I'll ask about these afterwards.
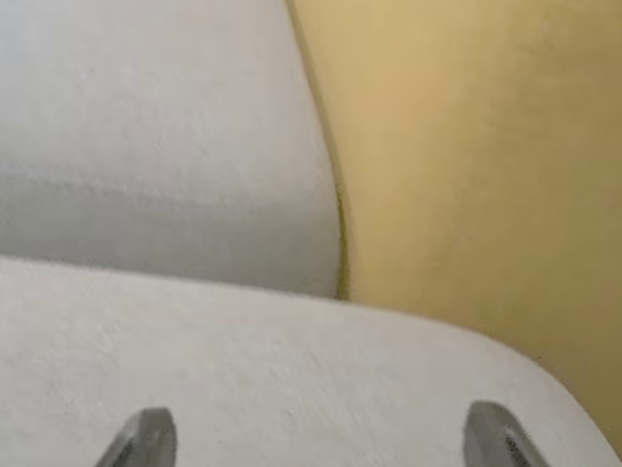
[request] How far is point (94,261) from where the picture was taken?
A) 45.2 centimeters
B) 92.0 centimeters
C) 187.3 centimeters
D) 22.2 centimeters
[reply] A)
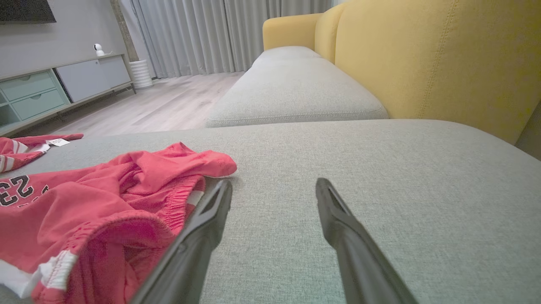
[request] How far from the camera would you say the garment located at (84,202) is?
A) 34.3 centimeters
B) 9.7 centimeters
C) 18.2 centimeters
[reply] C)
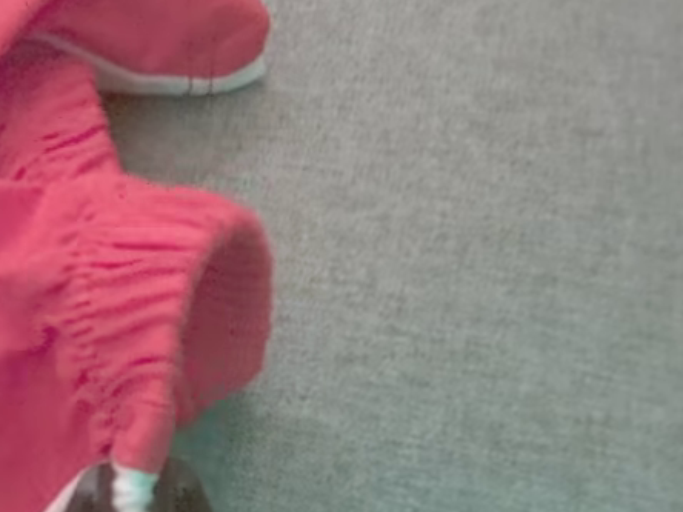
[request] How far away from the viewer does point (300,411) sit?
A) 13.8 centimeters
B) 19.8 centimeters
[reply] A)
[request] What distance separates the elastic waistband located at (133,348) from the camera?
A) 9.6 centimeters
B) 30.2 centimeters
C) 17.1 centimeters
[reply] A)
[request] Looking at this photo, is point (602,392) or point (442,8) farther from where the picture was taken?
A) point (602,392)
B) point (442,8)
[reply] B)
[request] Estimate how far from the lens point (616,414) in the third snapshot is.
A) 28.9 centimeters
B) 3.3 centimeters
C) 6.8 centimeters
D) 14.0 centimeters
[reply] D)
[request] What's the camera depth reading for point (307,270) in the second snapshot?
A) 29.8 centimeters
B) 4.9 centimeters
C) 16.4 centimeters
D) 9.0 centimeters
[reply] C)
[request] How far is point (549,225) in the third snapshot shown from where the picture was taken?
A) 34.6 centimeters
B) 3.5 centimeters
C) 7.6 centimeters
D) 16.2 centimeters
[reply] D)
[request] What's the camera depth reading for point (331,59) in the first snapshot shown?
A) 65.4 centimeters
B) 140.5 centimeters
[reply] A)
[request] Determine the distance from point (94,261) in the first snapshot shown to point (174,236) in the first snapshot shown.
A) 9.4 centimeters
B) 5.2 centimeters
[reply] B)
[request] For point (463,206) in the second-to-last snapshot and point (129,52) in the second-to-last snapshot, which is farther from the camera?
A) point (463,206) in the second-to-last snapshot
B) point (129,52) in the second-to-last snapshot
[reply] B)
